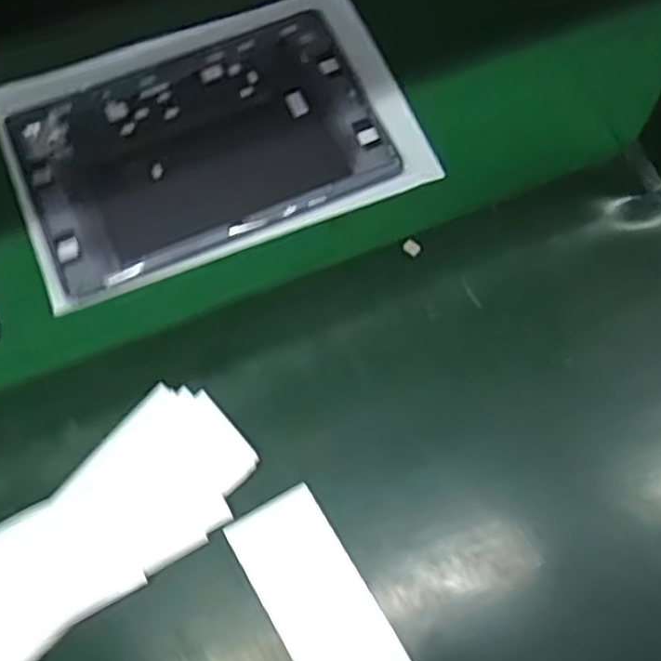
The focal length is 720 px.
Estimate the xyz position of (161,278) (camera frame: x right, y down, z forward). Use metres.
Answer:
(-0.116, -0.034, 0.514)

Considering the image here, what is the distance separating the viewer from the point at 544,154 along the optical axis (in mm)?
561

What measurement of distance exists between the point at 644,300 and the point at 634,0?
0.792 feet

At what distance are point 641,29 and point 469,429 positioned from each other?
0.335 meters

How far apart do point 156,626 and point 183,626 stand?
0.016 m

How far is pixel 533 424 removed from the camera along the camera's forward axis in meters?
0.447

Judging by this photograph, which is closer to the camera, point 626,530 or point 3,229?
point 626,530

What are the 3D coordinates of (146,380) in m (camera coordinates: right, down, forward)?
(-0.118, 0.034, 0.472)

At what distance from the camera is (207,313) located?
1.562 feet

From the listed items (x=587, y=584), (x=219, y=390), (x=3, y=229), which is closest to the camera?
(x=587, y=584)

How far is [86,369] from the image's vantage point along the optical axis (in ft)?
1.581

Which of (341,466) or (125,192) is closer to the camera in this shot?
(341,466)

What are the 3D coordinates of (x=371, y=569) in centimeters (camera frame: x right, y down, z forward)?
(2.5, 14.4, 41.5)

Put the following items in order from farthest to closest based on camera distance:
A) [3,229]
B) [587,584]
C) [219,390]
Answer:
[3,229], [219,390], [587,584]

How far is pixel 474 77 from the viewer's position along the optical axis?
61.3 centimetres

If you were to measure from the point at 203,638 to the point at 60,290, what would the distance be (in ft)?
0.842

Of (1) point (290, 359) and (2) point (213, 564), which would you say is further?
(1) point (290, 359)

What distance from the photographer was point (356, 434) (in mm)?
450

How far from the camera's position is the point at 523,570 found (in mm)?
409

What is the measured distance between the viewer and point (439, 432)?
1.471 ft

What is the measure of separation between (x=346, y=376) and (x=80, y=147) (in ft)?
0.904

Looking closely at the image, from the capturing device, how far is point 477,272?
19.57 inches

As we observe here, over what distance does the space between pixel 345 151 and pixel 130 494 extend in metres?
0.292
